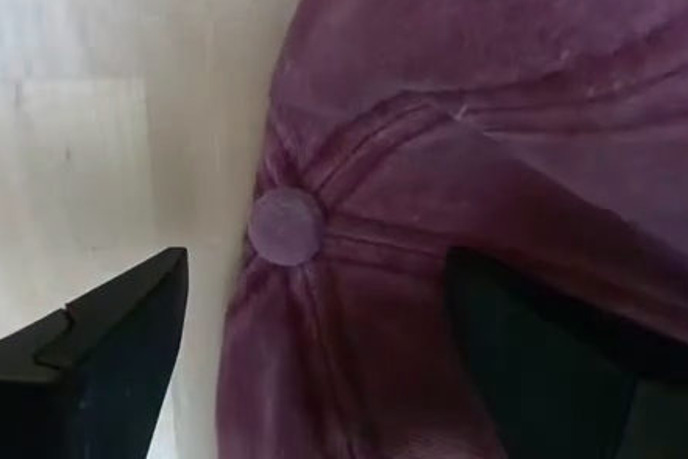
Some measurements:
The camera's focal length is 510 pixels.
How far do the arm's fingertips sit from the maroon hat at (518, 113)? I need it in centimetres.

5.1

How far do the arm's fingertips sit from the top button at (287, 217)? I need it in centimetres.

1.4

